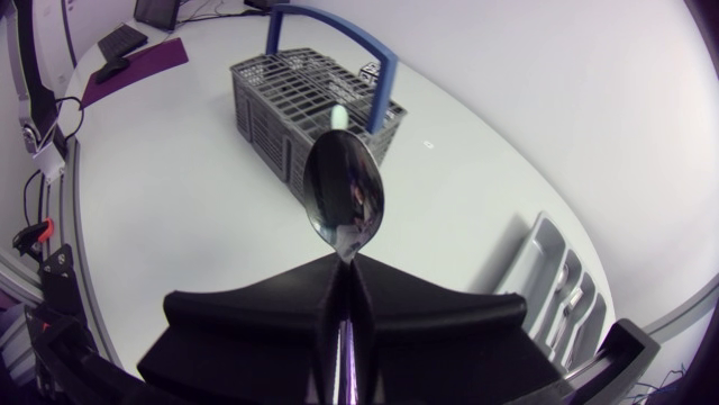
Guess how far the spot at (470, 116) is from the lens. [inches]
24.0
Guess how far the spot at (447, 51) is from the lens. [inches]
23.7
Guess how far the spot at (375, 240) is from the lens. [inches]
13.2
